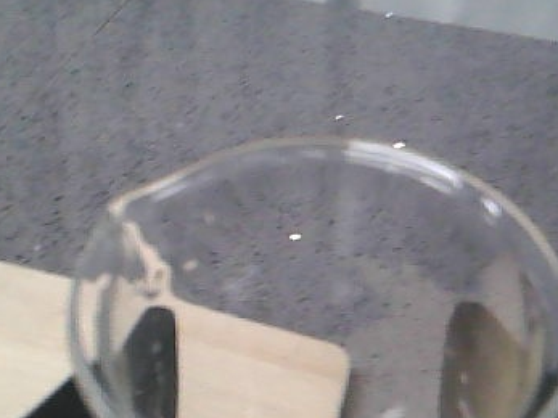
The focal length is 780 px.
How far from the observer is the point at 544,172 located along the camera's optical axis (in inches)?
17.57

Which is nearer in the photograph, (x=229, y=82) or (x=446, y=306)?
(x=446, y=306)

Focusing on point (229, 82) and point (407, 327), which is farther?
point (229, 82)

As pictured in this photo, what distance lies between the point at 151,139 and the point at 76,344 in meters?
0.380

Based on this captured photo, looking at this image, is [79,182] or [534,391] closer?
[534,391]

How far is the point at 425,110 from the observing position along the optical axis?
0.491m

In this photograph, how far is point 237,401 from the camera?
121mm

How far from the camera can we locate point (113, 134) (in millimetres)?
458

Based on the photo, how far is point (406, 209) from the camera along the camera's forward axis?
0.325 feet

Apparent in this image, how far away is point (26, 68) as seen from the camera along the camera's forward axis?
1.659 ft

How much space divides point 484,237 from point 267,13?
0.509 metres

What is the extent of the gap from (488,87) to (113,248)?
459 mm

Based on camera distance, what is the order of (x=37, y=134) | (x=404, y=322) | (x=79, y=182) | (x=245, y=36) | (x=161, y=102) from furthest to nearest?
(x=245, y=36)
(x=161, y=102)
(x=37, y=134)
(x=79, y=182)
(x=404, y=322)

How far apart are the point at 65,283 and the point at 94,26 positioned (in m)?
0.266

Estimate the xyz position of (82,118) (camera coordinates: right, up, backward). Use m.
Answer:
(-0.115, 0.054, -0.467)

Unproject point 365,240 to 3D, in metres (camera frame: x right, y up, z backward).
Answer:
(0.012, -0.004, -0.105)

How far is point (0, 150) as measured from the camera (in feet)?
1.449

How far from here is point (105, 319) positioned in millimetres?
86

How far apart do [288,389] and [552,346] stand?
1.73 inches

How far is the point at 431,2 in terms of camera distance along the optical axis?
582mm

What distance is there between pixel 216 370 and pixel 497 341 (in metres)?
0.043

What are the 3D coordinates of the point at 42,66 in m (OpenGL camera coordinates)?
(-0.151, 0.091, -0.508)

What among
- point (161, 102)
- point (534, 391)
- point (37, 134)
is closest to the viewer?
point (534, 391)
